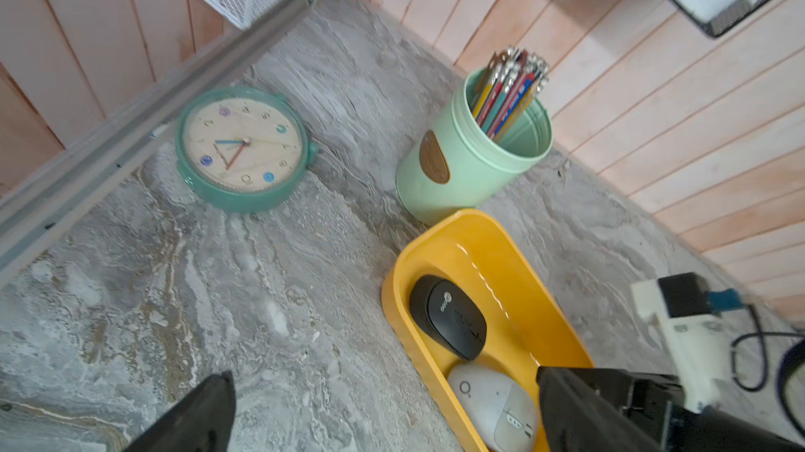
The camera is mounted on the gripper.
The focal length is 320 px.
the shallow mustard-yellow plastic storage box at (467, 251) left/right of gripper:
Right
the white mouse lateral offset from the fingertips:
10.6 cm right
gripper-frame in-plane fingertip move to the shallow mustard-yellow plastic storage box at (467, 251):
10.2 cm right, 15.2 cm down
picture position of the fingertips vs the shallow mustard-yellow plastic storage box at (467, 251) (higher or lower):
Lower
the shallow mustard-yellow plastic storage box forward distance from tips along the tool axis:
27.4 cm
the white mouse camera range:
31.1 cm
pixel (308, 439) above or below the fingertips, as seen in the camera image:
Below
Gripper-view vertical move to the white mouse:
Down
